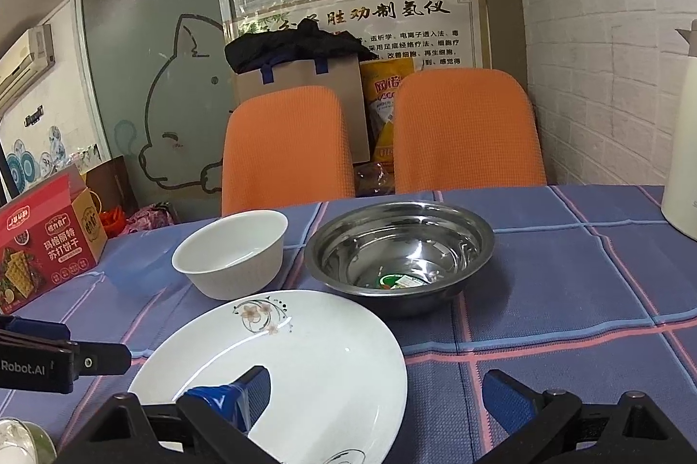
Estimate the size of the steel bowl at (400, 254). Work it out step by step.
Actual size ≈ 13.1 cm
Opposite edges: (307, 269), (494, 248)
Size in the image = √((494 − 307)² + (269 − 248)²) = 188 px
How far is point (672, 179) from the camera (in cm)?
30.7
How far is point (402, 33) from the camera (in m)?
1.021
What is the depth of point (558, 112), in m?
0.875
